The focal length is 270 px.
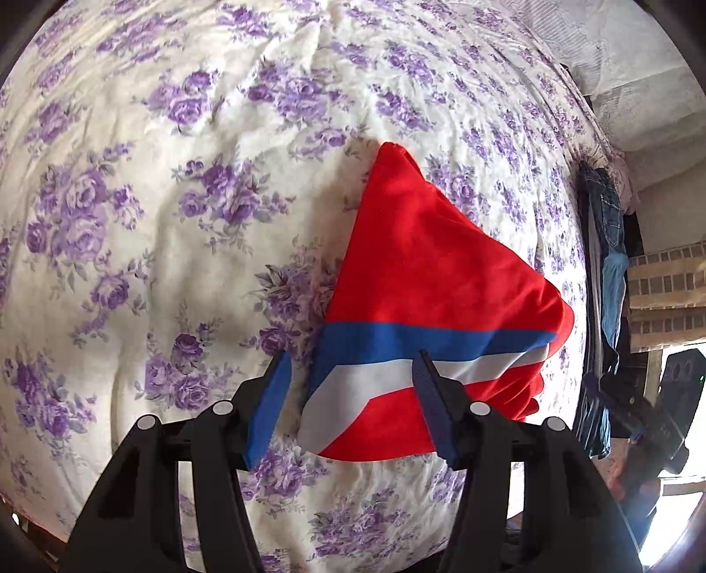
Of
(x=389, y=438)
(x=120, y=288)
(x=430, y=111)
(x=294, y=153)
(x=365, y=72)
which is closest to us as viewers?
(x=120, y=288)

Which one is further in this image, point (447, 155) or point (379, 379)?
point (447, 155)

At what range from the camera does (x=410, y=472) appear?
0.162m

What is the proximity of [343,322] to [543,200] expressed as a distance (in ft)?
1.266

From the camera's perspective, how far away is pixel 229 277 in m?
0.128

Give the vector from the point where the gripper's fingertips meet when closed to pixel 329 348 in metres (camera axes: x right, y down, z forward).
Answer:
(-0.010, -0.005, 0.005)

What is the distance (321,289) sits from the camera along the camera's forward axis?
0.493ft

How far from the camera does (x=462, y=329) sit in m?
0.150

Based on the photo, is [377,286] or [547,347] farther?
[547,347]

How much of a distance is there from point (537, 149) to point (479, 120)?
0.664 feet

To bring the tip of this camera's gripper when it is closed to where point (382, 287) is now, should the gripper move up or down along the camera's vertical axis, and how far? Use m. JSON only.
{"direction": "up", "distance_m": 0.036}

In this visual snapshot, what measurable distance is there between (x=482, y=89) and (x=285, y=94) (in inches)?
12.64

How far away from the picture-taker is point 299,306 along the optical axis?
0.470 ft

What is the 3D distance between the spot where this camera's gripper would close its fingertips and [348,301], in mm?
30

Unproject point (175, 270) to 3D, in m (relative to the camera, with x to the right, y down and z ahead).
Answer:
(-0.087, -0.009, 0.114)

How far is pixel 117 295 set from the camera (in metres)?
0.095

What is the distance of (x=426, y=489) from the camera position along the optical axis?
16.6 centimetres

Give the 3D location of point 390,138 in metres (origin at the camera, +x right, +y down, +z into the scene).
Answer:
(0.031, -0.118, 0.187)

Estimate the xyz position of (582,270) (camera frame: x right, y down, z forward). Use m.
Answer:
(0.473, -0.039, 0.404)

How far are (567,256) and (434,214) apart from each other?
1.210 ft

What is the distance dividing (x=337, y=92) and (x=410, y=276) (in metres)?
0.152

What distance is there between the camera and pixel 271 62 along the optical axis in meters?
0.141

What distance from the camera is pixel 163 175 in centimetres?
10.8

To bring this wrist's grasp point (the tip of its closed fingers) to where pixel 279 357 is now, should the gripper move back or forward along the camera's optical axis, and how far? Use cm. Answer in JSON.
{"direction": "back", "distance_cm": 2.5}

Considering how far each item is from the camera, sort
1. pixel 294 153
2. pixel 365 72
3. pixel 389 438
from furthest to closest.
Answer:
pixel 365 72 > pixel 294 153 > pixel 389 438

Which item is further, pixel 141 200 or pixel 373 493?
pixel 373 493

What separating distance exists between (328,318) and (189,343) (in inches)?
2.89
